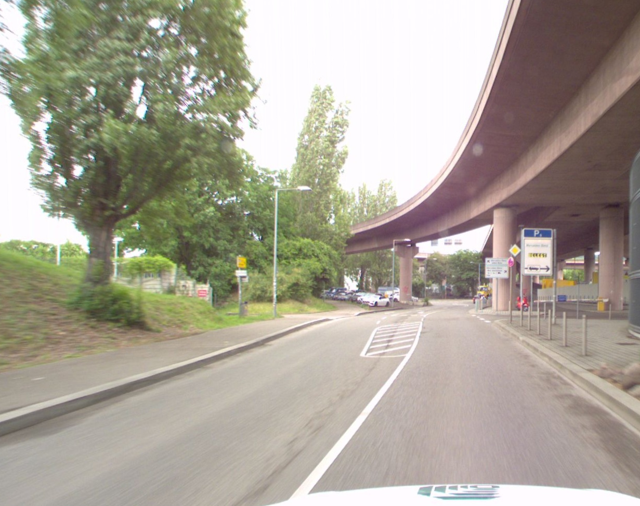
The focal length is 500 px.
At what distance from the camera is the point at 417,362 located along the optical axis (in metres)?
11.4

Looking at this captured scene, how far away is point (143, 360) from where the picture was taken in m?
12.5

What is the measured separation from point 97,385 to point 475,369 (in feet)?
21.5

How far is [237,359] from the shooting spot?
1356 cm

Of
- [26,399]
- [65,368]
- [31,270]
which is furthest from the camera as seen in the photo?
[31,270]

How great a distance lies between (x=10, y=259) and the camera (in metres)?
21.0

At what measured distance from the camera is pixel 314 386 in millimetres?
8804

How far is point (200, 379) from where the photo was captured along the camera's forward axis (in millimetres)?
10308

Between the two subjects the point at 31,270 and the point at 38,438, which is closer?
the point at 38,438

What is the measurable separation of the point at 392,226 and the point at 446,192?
27.5 meters

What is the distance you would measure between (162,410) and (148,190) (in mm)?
13028

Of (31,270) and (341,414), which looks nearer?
(341,414)

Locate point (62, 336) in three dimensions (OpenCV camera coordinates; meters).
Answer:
(-6.84, 2.39, 16.42)

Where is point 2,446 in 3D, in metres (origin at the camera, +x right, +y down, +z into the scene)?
(-3.19, 2.05, 6.25)

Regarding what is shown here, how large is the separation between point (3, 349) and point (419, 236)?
60.7 metres

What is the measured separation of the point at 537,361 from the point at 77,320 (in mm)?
14226

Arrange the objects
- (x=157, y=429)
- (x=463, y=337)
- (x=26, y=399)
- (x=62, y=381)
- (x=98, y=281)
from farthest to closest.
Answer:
(x=98, y=281)
(x=463, y=337)
(x=62, y=381)
(x=26, y=399)
(x=157, y=429)

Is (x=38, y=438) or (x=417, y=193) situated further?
(x=417, y=193)

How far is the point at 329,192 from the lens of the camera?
56.8 m

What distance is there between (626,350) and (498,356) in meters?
3.11

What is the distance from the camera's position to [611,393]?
599cm

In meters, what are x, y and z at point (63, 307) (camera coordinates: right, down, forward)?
(-7.68, 1.79, 18.57)

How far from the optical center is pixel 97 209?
19.1 metres
